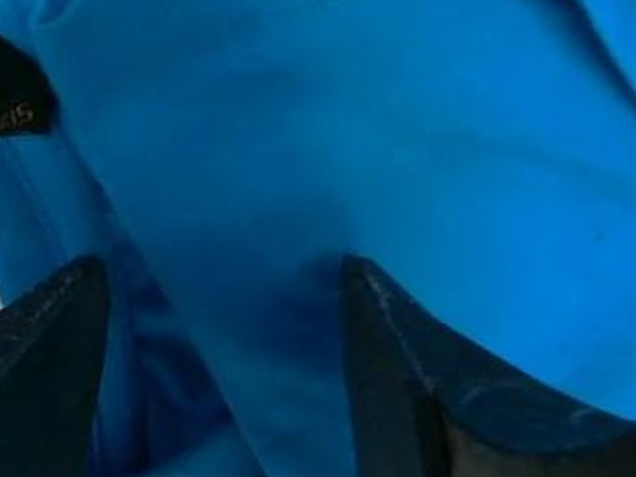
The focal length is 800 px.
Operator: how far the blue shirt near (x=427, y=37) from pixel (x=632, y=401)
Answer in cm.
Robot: 9.0 cm.
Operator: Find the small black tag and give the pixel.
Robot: (x=7, y=108)
